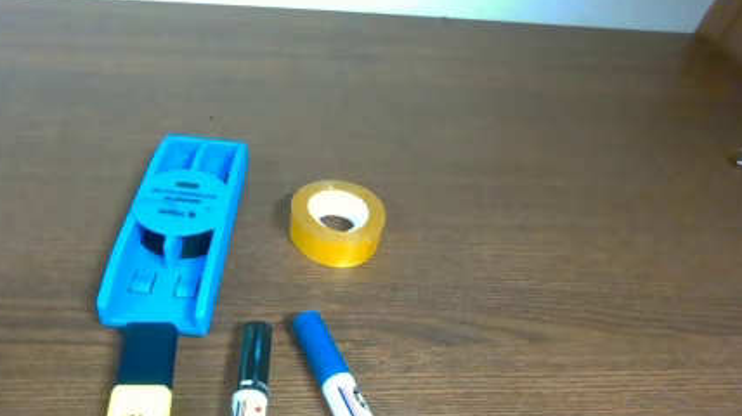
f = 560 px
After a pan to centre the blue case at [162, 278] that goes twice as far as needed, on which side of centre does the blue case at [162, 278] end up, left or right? right
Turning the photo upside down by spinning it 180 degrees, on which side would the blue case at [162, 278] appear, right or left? right
